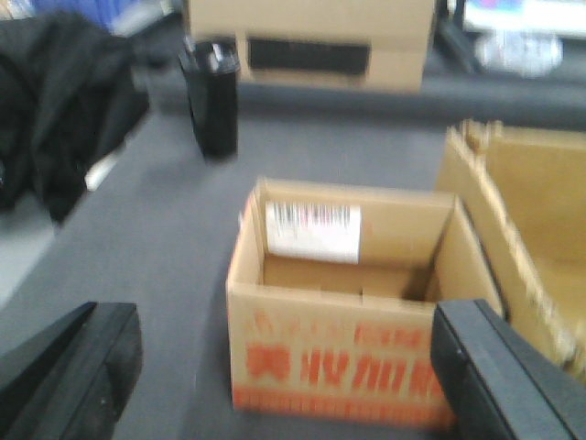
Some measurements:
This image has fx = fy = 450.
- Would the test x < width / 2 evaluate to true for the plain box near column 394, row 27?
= no
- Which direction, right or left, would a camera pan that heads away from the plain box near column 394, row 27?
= left
